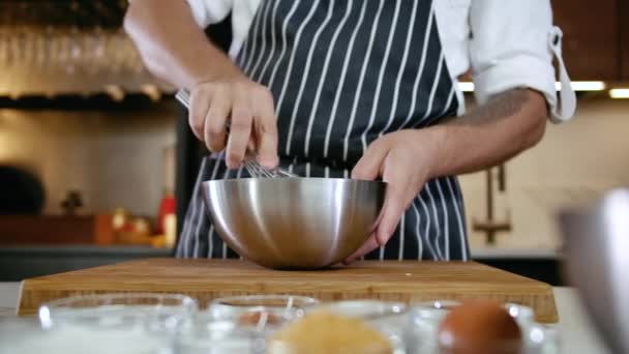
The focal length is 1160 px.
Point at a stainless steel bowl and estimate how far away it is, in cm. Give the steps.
Location: (294, 218)
Endpoints: (211, 216), (375, 218)
Size in pixels = sqrt((375 - 211)**2 + (218 - 216)**2) = 164 px
True size ~ 17.0 cm
Depth = focal length * true size / size in pixels = 1160 * 17.0 / 164 = 120.2 cm
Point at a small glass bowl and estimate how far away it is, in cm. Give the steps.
Location: (117, 310)
Endpoints: (38, 314), (196, 305)
Size in pixels = sqrt((196 - 38)**2 + (314 - 305)**2) = 158 px
True size ~ 12.6 cm
Depth = focal length * true size / size in pixels = 1160 * 12.6 / 158 = 92.5 cm
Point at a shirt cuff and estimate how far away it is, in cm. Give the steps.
Location: (516, 79)
Endpoints: (474, 81), (553, 77)
Size in pixels = sqrt((553 - 474)**2 + (81 - 77)**2) = 79 px
True size ~ 10.7 cm
Depth = focal length * true size / size in pixels = 1160 * 10.7 / 79 = 157.1 cm
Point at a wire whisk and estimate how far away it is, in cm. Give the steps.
Location: (248, 156)
Endpoints: (175, 94), (296, 176)
Size in pixels = sqrt((296 - 175)**2 + (176 - 94)**2) = 146 px
True size ~ 17.0 cm
Depth = focal length * true size / size in pixels = 1160 * 17.0 / 146 = 135.1 cm
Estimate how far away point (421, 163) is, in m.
1.353
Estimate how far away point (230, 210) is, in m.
1.219
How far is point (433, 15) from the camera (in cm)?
157.6
